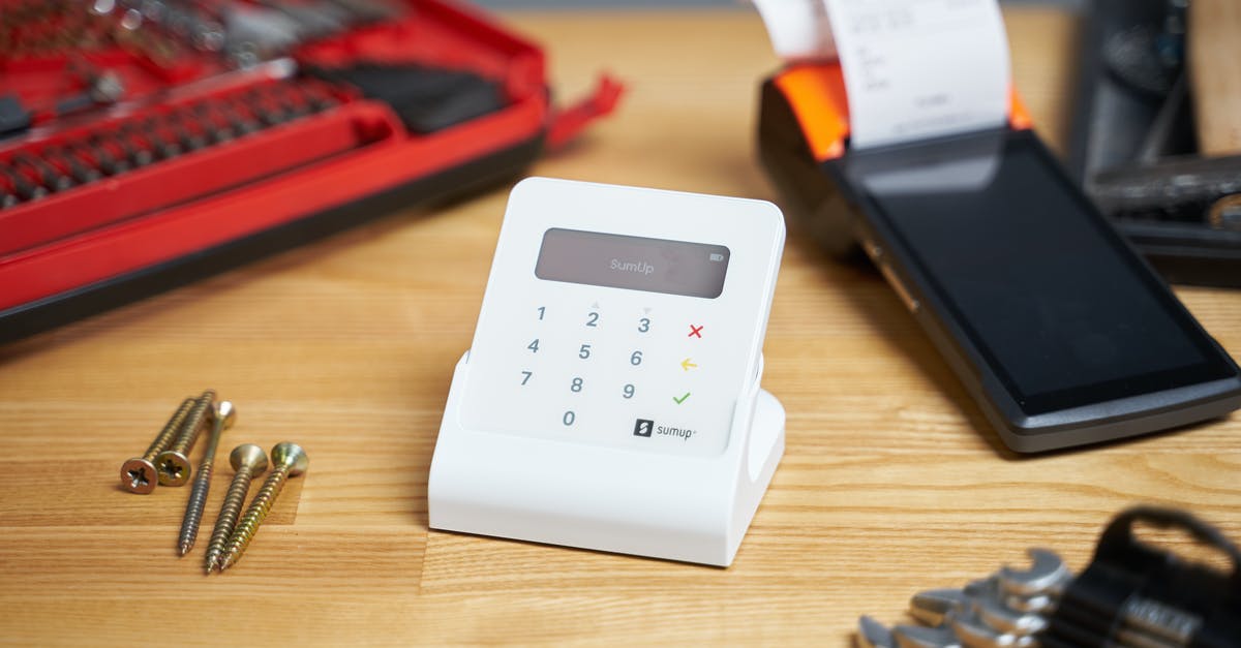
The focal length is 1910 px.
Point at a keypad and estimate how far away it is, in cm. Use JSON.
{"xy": [608, 374], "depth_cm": 59.0}
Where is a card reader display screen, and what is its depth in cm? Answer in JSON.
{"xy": [1040, 279], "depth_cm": 65.7}
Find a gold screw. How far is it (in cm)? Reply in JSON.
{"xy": [204, 476], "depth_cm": 61.7}
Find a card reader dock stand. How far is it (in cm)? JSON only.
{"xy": [616, 375], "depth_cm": 59.0}
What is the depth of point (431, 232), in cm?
77.0
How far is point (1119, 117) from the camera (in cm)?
79.1
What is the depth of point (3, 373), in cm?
68.0
